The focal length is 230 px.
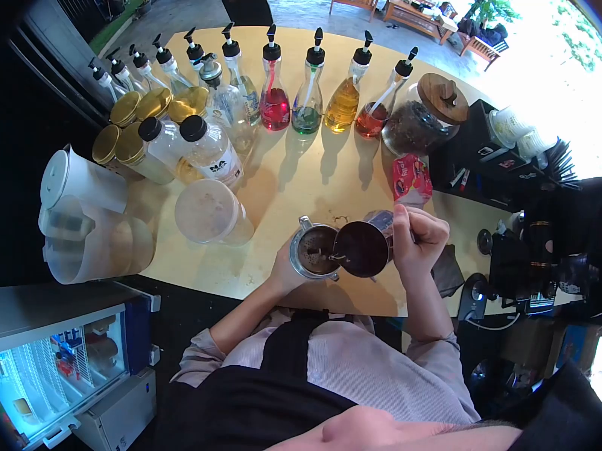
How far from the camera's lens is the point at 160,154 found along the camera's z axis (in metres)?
0.378

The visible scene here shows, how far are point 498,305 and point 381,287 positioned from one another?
472 millimetres

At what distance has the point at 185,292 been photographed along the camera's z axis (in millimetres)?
1368

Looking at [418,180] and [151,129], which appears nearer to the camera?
[151,129]

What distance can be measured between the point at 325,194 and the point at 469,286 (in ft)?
1.592

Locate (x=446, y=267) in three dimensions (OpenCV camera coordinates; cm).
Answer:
(37.1, 10.4, 49.8)

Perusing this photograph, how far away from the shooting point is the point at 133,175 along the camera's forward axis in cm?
49.7

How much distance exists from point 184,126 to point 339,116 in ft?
1.102

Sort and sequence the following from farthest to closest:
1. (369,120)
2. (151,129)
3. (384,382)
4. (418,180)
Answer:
(369,120)
(418,180)
(151,129)
(384,382)

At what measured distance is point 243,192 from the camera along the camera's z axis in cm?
51.4

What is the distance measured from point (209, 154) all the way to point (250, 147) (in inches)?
7.69

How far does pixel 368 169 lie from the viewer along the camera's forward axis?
53.4 cm

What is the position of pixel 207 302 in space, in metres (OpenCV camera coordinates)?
(-0.625, 0.512, 1.394)

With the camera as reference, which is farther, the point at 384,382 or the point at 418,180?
the point at 418,180

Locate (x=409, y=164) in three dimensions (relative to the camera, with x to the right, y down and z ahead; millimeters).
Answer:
(253, -143, 484)

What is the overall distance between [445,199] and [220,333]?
641 mm

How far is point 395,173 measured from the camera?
51.6cm

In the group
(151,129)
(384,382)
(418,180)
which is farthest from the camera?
(418,180)

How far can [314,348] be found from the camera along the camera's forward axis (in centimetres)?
27.5

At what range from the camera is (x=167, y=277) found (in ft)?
1.568

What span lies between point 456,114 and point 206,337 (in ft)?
2.173

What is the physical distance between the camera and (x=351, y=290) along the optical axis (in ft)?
1.623
